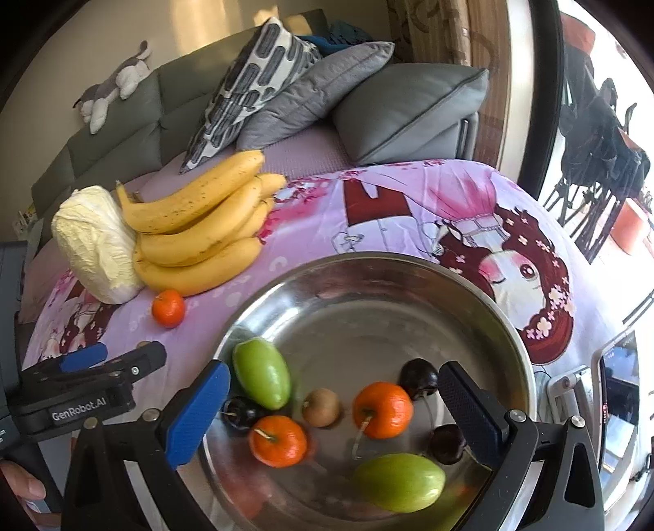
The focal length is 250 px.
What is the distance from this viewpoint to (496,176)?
31.7 centimetres

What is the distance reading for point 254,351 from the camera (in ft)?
0.544

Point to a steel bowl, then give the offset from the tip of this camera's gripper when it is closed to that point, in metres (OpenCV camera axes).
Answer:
(368, 281), offset (0.030, -0.042, 0.080)

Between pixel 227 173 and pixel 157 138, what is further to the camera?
pixel 157 138

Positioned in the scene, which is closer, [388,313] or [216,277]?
[388,313]

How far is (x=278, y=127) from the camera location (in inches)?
17.37

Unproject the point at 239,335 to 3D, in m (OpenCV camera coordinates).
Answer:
(-0.072, 0.037, 0.186)

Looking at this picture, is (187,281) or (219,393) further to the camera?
(187,281)

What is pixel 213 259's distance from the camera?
0.824ft

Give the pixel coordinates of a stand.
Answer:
[571,395]

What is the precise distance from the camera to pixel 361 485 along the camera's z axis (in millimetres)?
115

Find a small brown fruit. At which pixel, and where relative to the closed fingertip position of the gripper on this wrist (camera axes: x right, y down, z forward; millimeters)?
(321, 406), offset (-8, 39, 18)

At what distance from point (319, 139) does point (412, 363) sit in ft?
1.594

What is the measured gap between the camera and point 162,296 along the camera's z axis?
0.220m

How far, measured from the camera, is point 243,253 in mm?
263

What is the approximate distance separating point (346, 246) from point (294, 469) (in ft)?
0.699

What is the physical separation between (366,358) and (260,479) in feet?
0.405

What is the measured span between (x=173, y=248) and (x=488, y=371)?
0.310 metres

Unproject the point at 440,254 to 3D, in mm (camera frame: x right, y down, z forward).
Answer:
(109, -34, 235)

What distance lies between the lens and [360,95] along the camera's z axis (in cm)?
38.5
